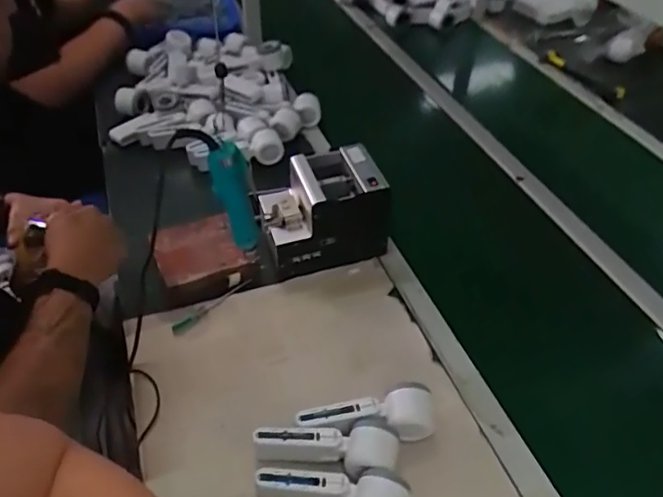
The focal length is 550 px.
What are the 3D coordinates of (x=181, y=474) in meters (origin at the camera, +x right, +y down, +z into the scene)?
(-0.173, 0.260, 0.629)

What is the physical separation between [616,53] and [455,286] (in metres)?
0.671

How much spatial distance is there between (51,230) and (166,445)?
319 millimetres

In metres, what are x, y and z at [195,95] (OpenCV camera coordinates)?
(-0.261, -0.294, 1.053)

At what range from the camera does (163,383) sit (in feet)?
2.357

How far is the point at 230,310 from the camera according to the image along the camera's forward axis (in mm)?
801

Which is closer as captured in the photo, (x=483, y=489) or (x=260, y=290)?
(x=483, y=489)

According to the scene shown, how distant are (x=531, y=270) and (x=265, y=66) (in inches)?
27.60

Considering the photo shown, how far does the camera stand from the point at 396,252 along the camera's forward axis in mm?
864

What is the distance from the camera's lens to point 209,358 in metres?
0.743

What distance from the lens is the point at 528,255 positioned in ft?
3.707

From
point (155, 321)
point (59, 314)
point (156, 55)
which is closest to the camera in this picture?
point (59, 314)

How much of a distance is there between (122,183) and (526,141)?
4.826 feet

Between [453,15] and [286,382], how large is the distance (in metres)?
1.076

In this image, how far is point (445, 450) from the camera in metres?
0.647

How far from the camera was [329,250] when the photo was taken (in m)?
0.820

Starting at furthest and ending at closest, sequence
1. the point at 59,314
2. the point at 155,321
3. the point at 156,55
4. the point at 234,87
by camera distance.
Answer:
the point at 156,55 > the point at 234,87 > the point at 155,321 > the point at 59,314

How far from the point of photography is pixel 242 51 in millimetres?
1143

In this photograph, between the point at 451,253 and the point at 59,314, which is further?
the point at 451,253

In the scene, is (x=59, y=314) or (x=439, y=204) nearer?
(x=59, y=314)

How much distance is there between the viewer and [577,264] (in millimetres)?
1093

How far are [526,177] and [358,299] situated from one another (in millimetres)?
426

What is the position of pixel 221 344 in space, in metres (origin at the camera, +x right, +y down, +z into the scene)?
(-0.152, 0.133, 0.758)
